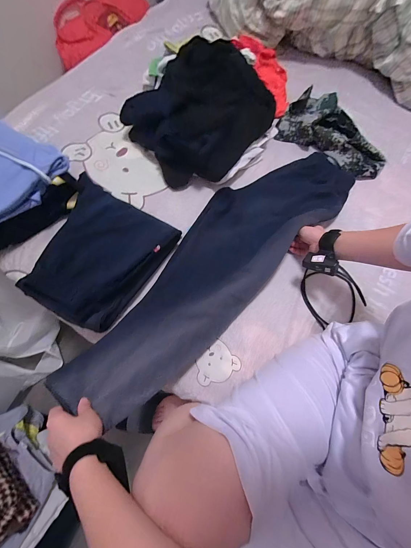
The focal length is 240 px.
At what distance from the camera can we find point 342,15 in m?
0.909

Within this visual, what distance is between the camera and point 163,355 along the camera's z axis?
0.483 m

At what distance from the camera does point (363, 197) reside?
0.738 meters

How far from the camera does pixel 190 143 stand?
66.4 cm

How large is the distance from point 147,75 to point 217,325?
34.97 inches

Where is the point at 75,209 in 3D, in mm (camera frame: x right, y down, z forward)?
(-342, -157, 648)

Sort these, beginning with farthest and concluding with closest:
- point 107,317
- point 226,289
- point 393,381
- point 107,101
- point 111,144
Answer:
1. point 107,101
2. point 111,144
3. point 226,289
4. point 107,317
5. point 393,381

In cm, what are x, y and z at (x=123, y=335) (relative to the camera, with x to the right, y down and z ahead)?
(-17.6, 13.8, 49.1)

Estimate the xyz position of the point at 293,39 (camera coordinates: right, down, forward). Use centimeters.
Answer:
(33.2, -86.1, 103.0)

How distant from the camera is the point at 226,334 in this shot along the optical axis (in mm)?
540

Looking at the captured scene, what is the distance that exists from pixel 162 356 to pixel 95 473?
0.830 feet

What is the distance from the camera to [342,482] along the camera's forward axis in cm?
27.7

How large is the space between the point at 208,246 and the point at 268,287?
190 mm

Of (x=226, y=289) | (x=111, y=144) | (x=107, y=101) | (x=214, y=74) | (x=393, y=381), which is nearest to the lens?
(x=393, y=381)

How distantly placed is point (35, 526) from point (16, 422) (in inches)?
11.71

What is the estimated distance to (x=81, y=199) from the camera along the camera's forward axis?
65.7 centimetres

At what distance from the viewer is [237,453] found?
8.98 inches

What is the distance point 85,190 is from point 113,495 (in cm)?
66.6

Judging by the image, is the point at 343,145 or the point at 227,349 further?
the point at 343,145

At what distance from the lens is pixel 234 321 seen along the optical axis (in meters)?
0.553

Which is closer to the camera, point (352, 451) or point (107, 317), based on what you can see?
point (352, 451)

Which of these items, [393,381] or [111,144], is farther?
[111,144]

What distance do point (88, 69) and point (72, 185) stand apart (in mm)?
542
